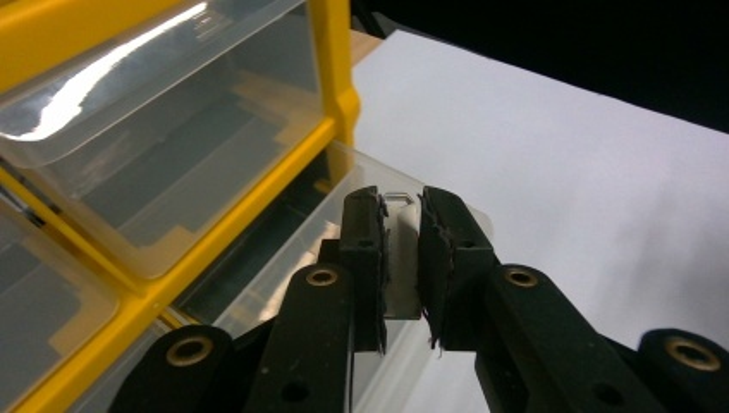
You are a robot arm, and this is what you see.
camera range to the point at <692, 62> (centimeters)	36.2
point-to-point distance the point at <392, 42>–the point at <447, 66> (centimeters)	8.3
farther from lens, the point at <447, 66> or the point at <702, 209>	point at <447, 66>
the point at <692, 62> to the point at <203, 193> straight line (centimeters)	46.2
camera depth of the point at <454, 179> (centimeters)	32.8
the point at <702, 209> / the point at <454, 179> distance (centimeters)	20.1
the point at <203, 193> camera range (centimeters)	14.4
d_depth(the point at <392, 42>, the point at <356, 172>) (centimeters)	26.6
